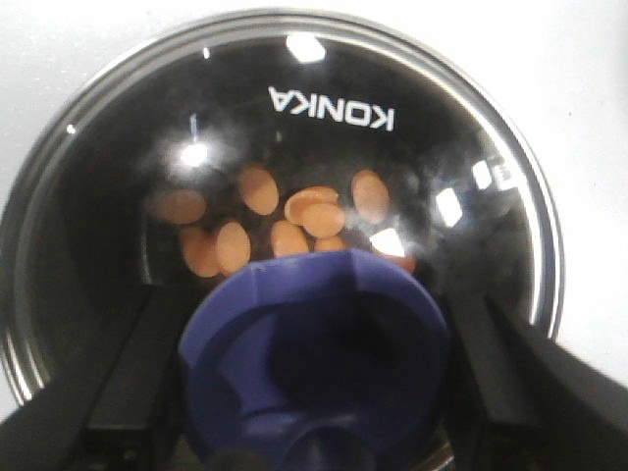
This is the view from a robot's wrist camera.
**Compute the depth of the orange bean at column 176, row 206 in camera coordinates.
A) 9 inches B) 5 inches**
A)

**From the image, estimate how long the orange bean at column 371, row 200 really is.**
1 inch

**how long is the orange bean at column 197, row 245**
1 inch

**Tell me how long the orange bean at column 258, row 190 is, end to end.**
1 inch

